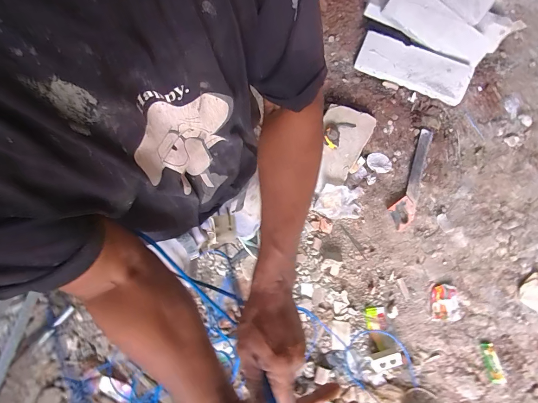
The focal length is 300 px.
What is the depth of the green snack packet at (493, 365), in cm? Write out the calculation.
Edge pixels: (484, 341), (499, 384)
True size ≈ 18.7 cm
Size in the image = √((499 - 484)² + (384 - 341)²) = 46 px
Distance = focal length × true size / size in the image = 300 × 18.7 / 46 = 122.0 cm
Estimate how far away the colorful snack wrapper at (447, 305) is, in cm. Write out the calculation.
Edge pixels: (445, 283), (445, 320)
True size ≈ 16.5 cm
Size in the image = 320 - 283 = 37 px
Distance = focal length × true size / size in the image = 300 × 16.5 / 37 = 133.8 cm
